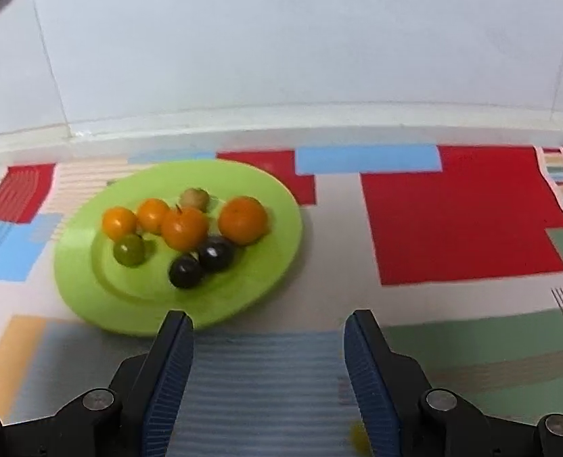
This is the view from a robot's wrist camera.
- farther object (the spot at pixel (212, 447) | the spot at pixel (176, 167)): The spot at pixel (176, 167)
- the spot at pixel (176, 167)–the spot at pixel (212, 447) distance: 11.4 inches
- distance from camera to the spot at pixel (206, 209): 15.0 inches
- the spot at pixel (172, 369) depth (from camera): 3.8 inches
